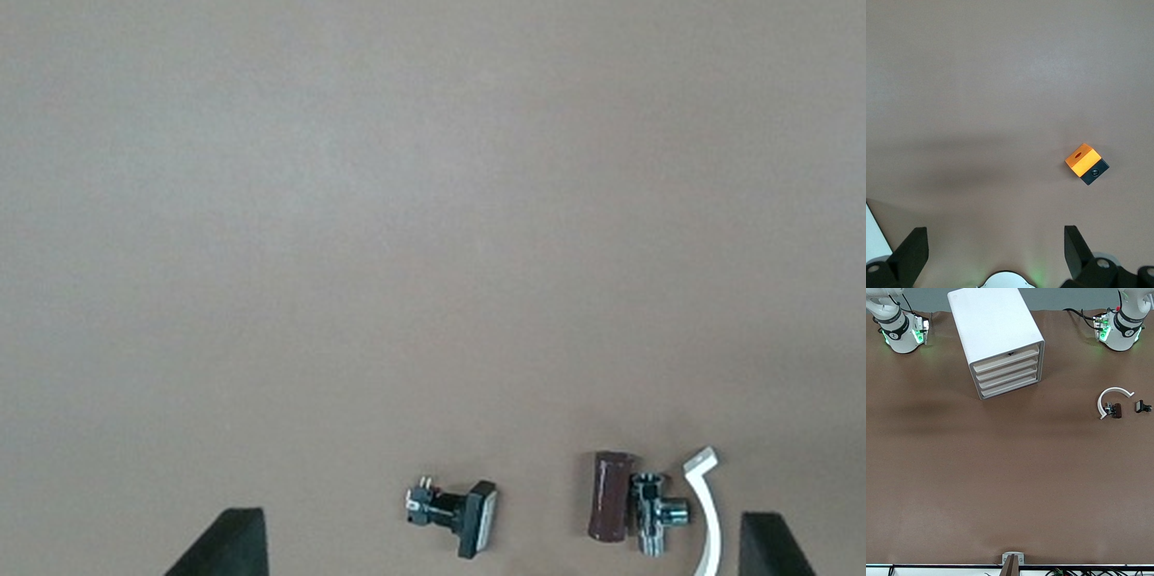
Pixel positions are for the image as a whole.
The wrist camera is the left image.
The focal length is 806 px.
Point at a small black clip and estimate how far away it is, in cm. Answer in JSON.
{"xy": [458, 511], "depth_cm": 59.6}
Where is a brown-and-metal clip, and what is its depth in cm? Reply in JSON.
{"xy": [606, 496], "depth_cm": 58.8}
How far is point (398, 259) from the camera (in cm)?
61.2
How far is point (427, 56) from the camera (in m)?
0.61
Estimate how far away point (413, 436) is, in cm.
61.5
